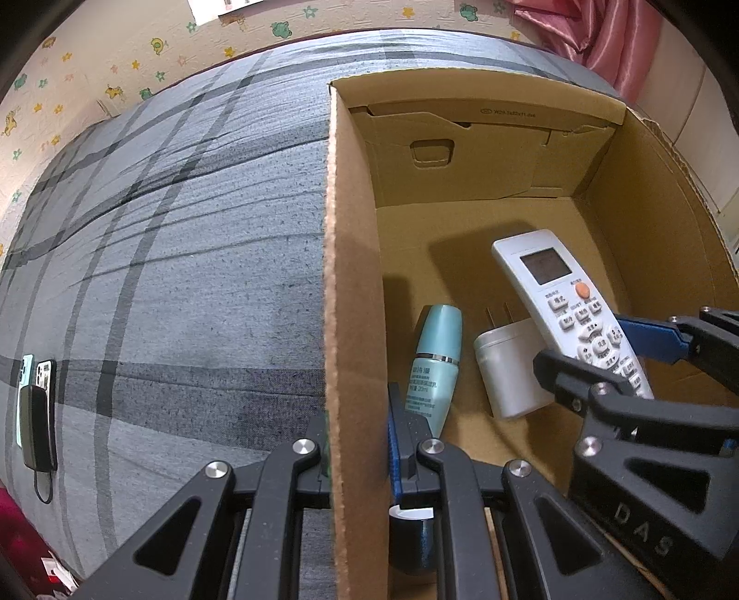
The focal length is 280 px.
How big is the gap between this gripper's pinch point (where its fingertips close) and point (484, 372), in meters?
0.069

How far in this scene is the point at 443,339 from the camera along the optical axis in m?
0.151

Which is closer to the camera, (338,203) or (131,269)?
(338,203)

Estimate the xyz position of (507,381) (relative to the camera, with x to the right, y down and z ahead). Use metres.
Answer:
(0.076, 0.033, 0.136)

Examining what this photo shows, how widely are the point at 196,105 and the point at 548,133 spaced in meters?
0.615

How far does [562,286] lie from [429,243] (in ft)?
0.346

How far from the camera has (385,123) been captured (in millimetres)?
146

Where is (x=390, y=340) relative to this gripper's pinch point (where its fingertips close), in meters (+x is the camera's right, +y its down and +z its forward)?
(0.017, -0.021, 0.047)

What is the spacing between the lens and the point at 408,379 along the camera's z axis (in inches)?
6.59

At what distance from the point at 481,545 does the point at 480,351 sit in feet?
0.382

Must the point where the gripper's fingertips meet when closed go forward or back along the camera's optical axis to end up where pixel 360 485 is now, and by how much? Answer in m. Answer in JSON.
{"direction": "back", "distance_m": 0.064}

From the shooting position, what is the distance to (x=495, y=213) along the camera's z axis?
0.666ft

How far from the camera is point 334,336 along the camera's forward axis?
2.75 inches

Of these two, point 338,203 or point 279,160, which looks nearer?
point 338,203

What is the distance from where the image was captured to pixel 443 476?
0.222 ft

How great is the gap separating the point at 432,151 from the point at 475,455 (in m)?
0.199

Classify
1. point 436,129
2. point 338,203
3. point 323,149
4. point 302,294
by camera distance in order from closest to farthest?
1. point 338,203
2. point 436,129
3. point 302,294
4. point 323,149

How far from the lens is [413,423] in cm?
9.5

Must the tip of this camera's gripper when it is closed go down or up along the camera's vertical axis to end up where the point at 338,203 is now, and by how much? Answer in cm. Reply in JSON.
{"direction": "up", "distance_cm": 7.2}

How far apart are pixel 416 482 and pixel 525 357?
104mm

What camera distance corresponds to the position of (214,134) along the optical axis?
0.319 m

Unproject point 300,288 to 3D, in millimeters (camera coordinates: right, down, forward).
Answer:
(-45, -22, 199)

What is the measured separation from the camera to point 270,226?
22.6 cm

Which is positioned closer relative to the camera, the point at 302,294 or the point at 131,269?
the point at 302,294

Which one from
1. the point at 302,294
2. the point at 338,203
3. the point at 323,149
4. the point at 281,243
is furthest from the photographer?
the point at 323,149

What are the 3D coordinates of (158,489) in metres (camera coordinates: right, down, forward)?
(-0.157, 0.130, 0.144)

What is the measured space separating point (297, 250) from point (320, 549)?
212mm
